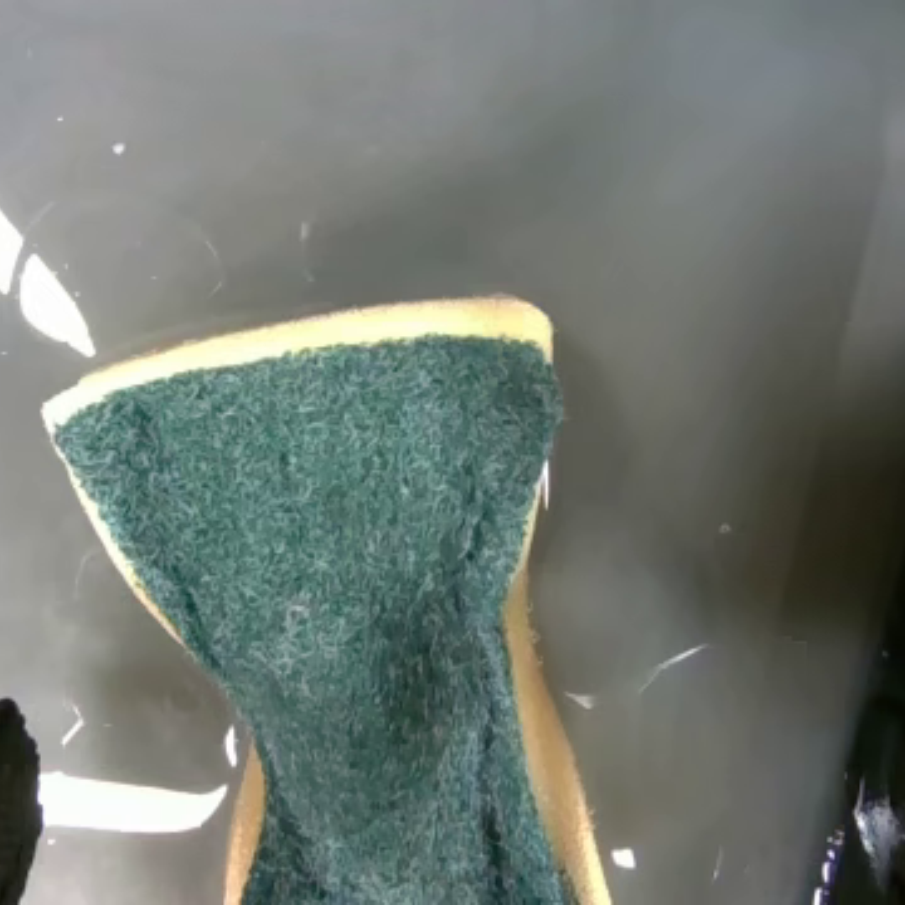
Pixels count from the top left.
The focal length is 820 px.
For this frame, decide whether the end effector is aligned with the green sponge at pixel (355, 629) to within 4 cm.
Yes.
